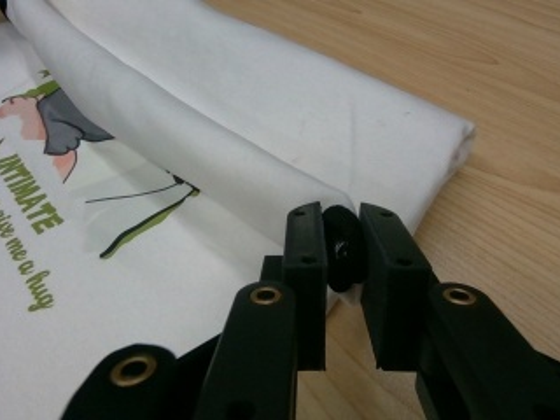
**Question:** whats closer to the camera pixel <308, 317> or pixel <287, 30>
**Answer:** Pixel <308, 317>.

**Question:** Does pixel <483, 114> lie farther from the camera than pixel <511, 184>? True or false?
**Answer:** True.

**Question:** How much distance separates the camera from pixel <151, 109>?
**Answer:** 16.7 centimetres.

**Question:** Say the depth of pixel <97, 170>.
**Answer:** 18.8 centimetres.

**Question:** Please report the distance between the lens and pixel <65, 266>.
**Answer:** 15.7 centimetres.

**Question:** What's the spatial distance between pixel <287, 30> and pixel <511, 184>?
**Answer:** 17.1 centimetres.

